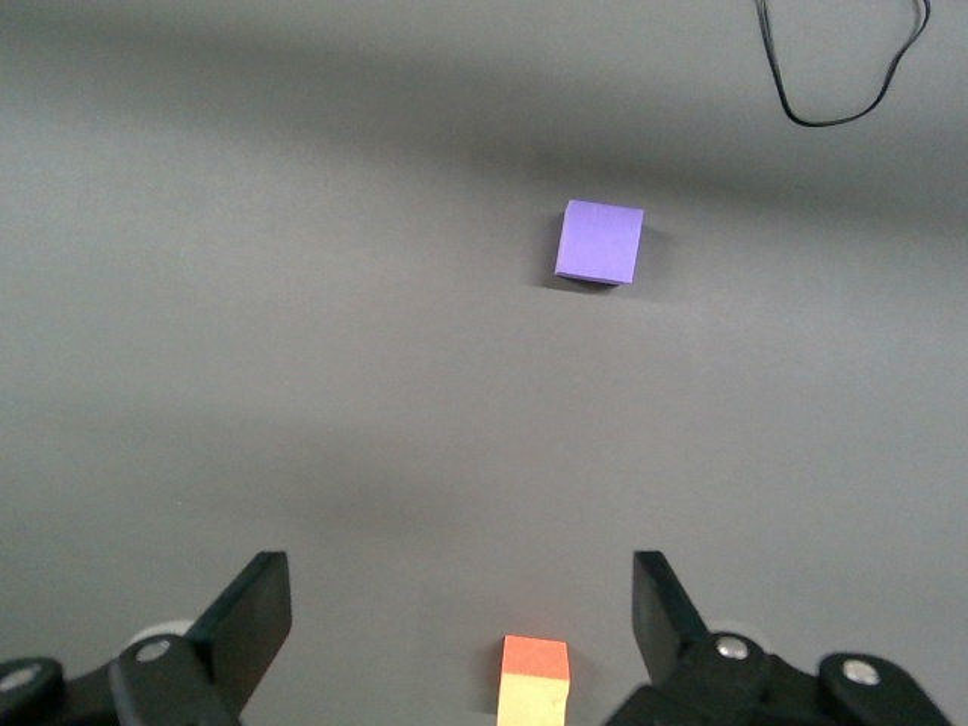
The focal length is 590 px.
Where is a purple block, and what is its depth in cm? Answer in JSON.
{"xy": [599, 233], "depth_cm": 48.0}
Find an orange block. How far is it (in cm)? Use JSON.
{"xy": [536, 679], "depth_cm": 51.8}
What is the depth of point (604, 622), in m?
0.570
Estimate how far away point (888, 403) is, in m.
0.534
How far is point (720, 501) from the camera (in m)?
0.552
